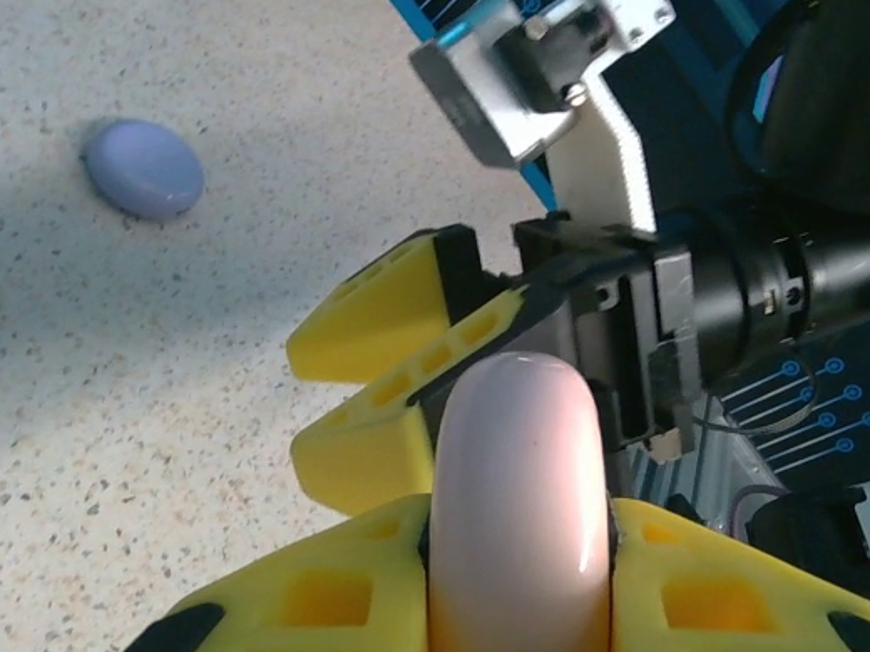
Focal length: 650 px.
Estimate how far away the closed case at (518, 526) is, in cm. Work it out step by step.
True size ≈ 1.9 cm
Edge pixels: (430, 526), (609, 526)
Size in the image = 609 - 430 = 179 px
Distance from the camera = focal length · true size / size in the image = 650 · 1.9 / 179 = 6.9 cm
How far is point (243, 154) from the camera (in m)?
0.371
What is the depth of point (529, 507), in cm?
6.6
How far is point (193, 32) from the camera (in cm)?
38.9
